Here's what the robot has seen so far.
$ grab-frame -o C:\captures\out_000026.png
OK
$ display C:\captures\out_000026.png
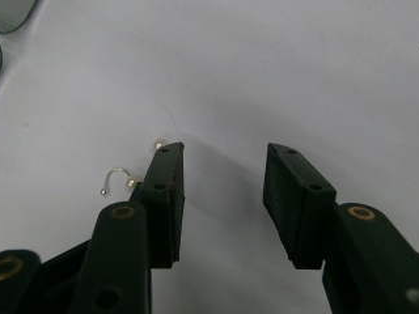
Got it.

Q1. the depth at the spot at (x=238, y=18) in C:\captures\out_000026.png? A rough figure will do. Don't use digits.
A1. Thirteen centimetres

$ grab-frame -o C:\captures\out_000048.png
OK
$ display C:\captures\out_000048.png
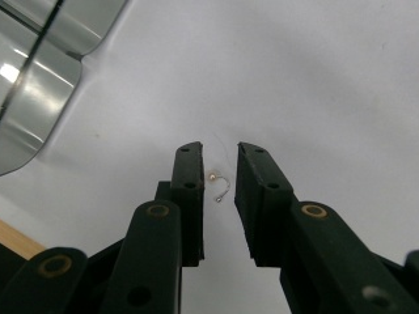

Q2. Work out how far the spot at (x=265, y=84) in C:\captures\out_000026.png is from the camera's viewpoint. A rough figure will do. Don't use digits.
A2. Twelve centimetres

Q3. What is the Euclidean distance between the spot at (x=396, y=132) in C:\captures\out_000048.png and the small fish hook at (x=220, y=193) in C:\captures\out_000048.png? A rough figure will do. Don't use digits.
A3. Nine centimetres

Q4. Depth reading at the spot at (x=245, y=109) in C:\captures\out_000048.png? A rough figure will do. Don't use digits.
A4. Fourteen centimetres

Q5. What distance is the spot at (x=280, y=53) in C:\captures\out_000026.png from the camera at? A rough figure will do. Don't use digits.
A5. Thirteen centimetres

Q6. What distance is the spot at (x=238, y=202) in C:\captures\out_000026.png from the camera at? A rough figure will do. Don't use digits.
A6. Twelve centimetres

